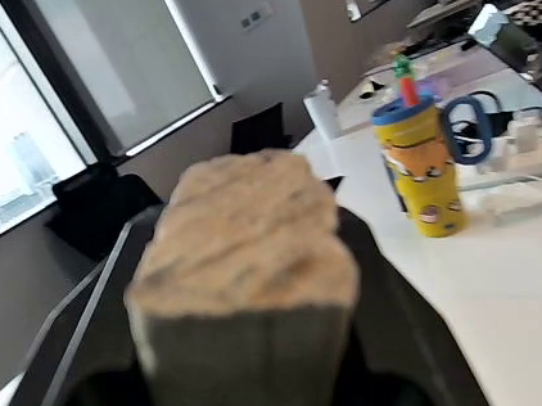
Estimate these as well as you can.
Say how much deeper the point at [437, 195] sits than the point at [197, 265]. 49.5 cm
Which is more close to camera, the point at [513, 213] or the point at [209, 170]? the point at [209, 170]
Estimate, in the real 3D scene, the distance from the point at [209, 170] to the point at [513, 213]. 59.3 cm
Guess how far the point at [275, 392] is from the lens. 6.1 cm
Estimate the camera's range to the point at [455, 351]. 6.2 cm
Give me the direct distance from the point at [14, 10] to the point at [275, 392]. 228.2 cm
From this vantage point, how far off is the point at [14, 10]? 174.0 cm
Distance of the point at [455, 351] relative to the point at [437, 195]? 53.2 cm
